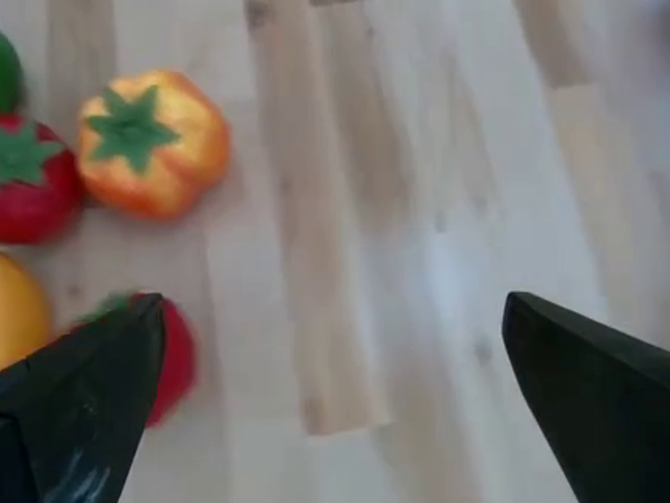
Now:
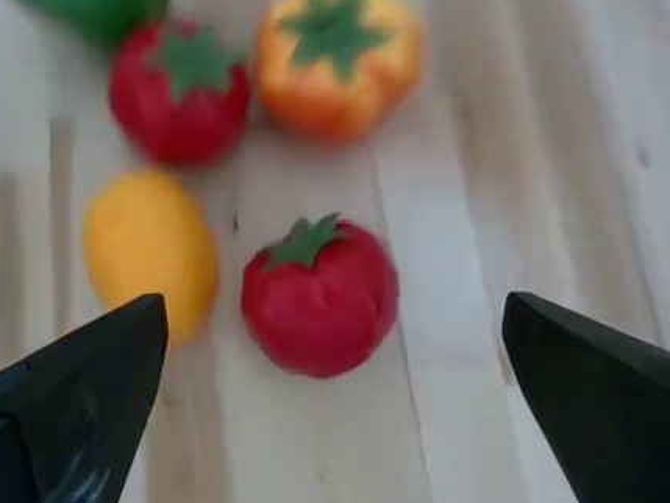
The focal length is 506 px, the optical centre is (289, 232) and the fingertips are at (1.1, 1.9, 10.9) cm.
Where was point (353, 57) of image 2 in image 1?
[148, 152]
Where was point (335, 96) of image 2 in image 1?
[134, 186]
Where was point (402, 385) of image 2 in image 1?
[215, 436]
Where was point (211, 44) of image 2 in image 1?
[29, 140]
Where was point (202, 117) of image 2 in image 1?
[22, 205]
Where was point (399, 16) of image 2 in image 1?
[193, 114]
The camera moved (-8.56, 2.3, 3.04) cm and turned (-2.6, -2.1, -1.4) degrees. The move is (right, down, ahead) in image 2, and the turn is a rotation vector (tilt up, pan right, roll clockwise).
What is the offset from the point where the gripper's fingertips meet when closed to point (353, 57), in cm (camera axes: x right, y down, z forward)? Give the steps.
Match in image 1: (148, 152)
Lens distortion: small
Without the rotation = (148, 152) rotated by (2.6, 2.1, 1.4) degrees = (169, 126)
Shift in x = 169 - 353 = -184 px
Pixels from centre = 169 - 289 = -120 px
Depth = (focal length * move right - pixels from centre * move ahead) / shift = (506 * (-8.56) - (-120) * 3.04) / (-184) = (-4331.36 - (-364.8)) / (-184) = -3966.56 / (-184) = 21.6 cm
Right of the camera = (x - centre x) * depth / focal length = (353 - 289) * 21.6 / 506 = 2.7 cm
Down from the camera = (y - centre y) * depth / focal length = (57 - 232) * 21.6 / 506 = -7.5 cm
From the fingertips = (right, down, depth) - fingertips = (2.7, -7.5, 21.6) - (1.1, 1.9, 10.9) = (1.6, -9.4, 10.7) cm
If I closed now, would that point be between the fingertips? no
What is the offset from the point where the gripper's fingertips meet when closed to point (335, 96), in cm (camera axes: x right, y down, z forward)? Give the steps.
Match in image 1: (134, 186)
Lens distortion: small
Without the rotation = (134, 186) rotated by (2.6, 2.1, 1.4) degrees = (155, 160)
Shift in x = 155 - 335 = -180 px
Pixels from centre = 155 - 289 = -134 px
Depth = (focal length * move right - pixels from centre * move ahead) / shift = (506 * (-8.56) - (-134) * 3.04) / (-180) = (-4331.36 - (-407.36)) / (-180) = -3924 / (-180) = 21.8 cm
Right of the camera = (x - centre x) * depth / focal length = (335 - 289) * 21.8 / 506 = 2.0 cm
Down from the camera = (y - centre y) * depth / focal length = (96 - 232) * 21.8 / 506 = -5.9 cm
From the fingertips = (right, down, depth) - fingertips = (2.0, -5.9, 21.8) - (1.1, 1.9, 10.9) = (0.9, -7.8, 10.9) cm
If I closed now, would that point be between the fingertips? no
